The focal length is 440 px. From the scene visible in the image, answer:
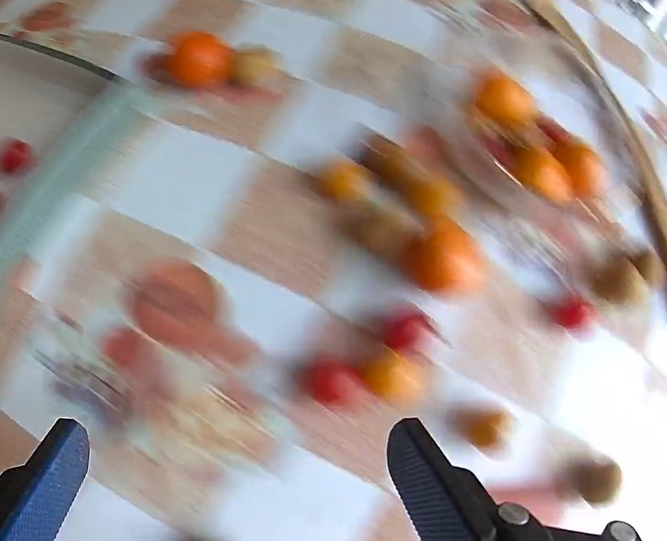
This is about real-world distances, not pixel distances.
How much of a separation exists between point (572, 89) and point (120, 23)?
325mm

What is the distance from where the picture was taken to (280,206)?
0.727 feet

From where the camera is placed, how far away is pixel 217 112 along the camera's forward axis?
23.9 centimetres

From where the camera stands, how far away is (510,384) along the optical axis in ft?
0.666

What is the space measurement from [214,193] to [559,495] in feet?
0.802

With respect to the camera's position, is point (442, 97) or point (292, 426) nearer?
point (292, 426)

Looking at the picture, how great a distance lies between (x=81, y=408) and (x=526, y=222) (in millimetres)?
258

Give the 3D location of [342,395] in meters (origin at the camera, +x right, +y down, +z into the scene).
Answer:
(0.005, 0.052, 0.179)

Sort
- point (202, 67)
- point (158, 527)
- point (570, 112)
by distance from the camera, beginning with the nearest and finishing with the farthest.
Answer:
point (158, 527)
point (202, 67)
point (570, 112)

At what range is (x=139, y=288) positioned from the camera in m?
0.200

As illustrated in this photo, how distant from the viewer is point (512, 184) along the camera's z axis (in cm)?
19.5

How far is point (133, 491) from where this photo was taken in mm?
168

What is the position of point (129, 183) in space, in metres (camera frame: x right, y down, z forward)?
(-0.110, -0.051, 0.219)

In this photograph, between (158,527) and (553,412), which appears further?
(553,412)

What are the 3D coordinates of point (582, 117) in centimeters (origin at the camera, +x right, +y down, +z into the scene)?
(16.9, -10.1, 24.2)

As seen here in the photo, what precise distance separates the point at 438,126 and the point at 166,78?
0.172 m

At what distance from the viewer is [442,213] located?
0.218 meters

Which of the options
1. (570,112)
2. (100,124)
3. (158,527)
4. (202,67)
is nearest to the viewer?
(158,527)

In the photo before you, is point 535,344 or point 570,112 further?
point 570,112

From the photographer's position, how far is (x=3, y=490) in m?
0.062

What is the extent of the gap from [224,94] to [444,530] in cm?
24.8

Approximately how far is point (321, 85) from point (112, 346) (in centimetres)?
19.2

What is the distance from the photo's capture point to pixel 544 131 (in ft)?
0.752
